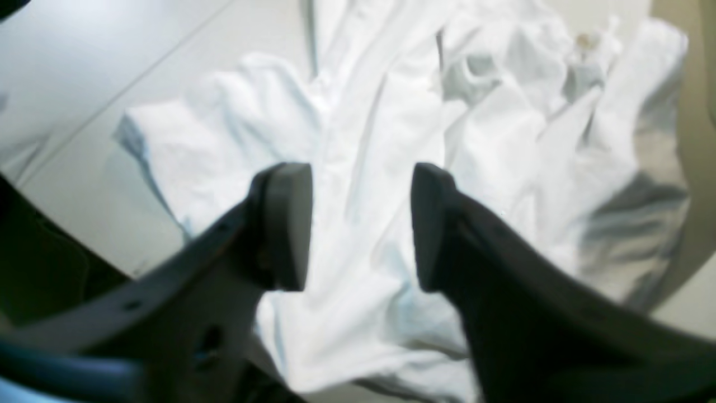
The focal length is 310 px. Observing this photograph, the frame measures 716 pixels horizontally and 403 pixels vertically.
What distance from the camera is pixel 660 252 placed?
11.66 inches

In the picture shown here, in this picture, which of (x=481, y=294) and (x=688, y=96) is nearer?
(x=481, y=294)

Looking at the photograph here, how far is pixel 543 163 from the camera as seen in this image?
30.7cm

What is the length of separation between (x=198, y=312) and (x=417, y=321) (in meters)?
0.22

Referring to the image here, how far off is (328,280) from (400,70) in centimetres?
21.9

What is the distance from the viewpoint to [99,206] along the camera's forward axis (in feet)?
0.81

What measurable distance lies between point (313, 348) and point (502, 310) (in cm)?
20.4

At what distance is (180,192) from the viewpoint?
0.26 m

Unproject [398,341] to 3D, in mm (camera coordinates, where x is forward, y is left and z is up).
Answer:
(246, -32, -112)

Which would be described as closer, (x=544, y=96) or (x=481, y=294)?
(x=481, y=294)

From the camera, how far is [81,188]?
0.25 m

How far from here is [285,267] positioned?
0.292 ft

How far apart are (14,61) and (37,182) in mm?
125

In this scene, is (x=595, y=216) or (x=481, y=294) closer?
(x=481, y=294)

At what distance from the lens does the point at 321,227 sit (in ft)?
0.85

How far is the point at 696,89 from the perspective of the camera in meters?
0.37

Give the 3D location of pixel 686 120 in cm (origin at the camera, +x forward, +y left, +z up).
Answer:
(34.9, -38.1, 9.5)

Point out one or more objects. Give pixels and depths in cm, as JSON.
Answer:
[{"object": "t-shirt", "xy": [363, 140], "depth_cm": 28.8}]
